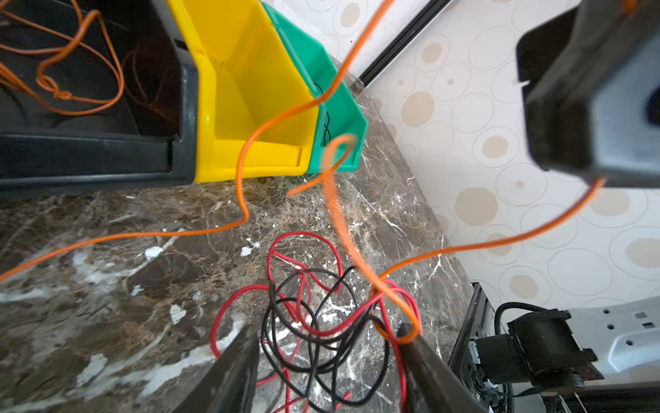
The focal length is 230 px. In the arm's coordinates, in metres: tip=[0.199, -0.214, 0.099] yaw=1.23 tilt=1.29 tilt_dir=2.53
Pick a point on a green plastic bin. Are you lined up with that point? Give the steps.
Green plastic bin: pixel (342, 119)
Spot straight below the gripper: (222, 371)
Offset right in the picture ~ 0.070 m
Offset up in the picture ~ 0.295 m
Picture right, in the arm's axes = (cos(yaw), sin(yaw)) = (cos(1.23), sin(1.23)) = (0.334, 0.942)
Picture up, in the arm's axes = (-sin(yaw), cos(yaw)) = (-0.942, 0.334)
Move = offset right * picture right + offset up * picture up = 0.070 * (0.334, 0.942) + 0.295 * (-0.942, 0.334) = (-0.255, 0.164) m
New position = tip + move = (0.199, -0.214) + (-0.255, 0.164) = (-0.056, -0.050) m
Length of the move = sqrt((-0.255)**2 + 0.164**2) = 0.303 m
Lined up (within 0.02 m)? 0.303 >= 0.02, so no
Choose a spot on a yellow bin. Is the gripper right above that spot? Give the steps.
Yellow bin: pixel (251, 79)
Spot straight below the gripper: (222, 371)
Offset right in the picture ~ -0.059 m, ignoring height (the point only appears right of the landing spot because of the viewpoint)
Offset up in the picture ~ 0.258 m
Picture right, in the arm's axes = (cos(yaw), sin(yaw)) = (cos(1.23), sin(1.23)) = (0.334, 0.942)
Picture up, in the arm's axes = (-sin(yaw), cos(yaw)) = (-0.942, 0.334)
Move = offset right * picture right + offset up * picture up = -0.059 * (0.334, 0.942) + 0.258 * (-0.942, 0.334) = (-0.263, 0.031) m
New position = tip + move = (0.199, -0.214) + (-0.263, 0.031) = (-0.064, -0.183) m
Length of the move = sqrt((-0.263)**2 + 0.031**2) = 0.265 m
Lined up (within 0.02 m)? 0.265 >= 0.02, so no
